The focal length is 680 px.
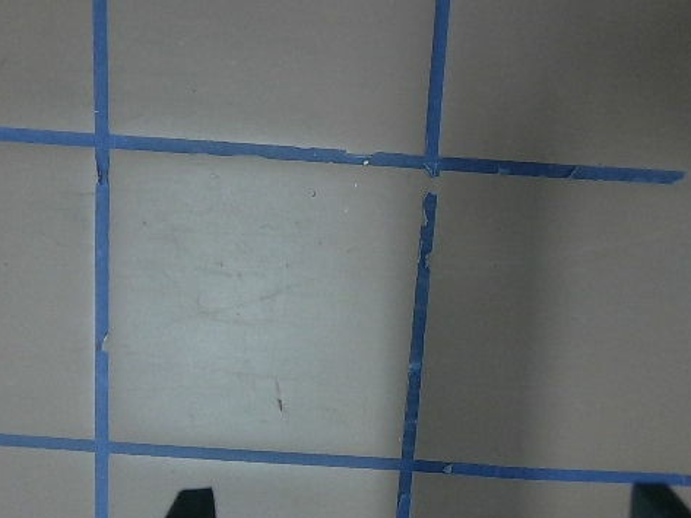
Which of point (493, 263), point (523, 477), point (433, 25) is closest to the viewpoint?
point (433, 25)

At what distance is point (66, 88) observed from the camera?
48.9 cm

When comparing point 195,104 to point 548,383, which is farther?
point 548,383

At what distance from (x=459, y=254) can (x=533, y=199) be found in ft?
0.223

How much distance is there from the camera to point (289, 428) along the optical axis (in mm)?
534

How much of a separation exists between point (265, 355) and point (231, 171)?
14.2cm

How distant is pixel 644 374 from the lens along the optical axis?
0.516m

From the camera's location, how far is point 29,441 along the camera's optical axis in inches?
21.47

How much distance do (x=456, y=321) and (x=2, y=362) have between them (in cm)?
35.3

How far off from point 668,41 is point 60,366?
0.511 meters

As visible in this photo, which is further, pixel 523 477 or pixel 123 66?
pixel 523 477

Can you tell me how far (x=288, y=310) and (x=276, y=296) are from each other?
1.3cm

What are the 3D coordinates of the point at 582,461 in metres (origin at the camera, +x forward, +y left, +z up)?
(0.532, -0.188, -0.162)

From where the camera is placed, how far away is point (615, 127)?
0.481 metres

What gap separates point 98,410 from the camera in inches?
21.17

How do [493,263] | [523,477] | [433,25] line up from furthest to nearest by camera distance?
1. [523,477]
2. [493,263]
3. [433,25]

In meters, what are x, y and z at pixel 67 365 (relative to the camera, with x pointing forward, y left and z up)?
(0.531, 0.215, -0.083)

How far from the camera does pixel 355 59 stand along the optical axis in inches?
18.82

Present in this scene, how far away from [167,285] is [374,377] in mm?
173

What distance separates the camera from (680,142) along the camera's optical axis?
48.1 cm

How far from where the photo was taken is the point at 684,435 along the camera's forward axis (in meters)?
0.525

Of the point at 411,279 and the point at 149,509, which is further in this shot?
the point at 149,509

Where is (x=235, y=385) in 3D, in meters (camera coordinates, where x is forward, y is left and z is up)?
(0.529, 0.085, -0.099)
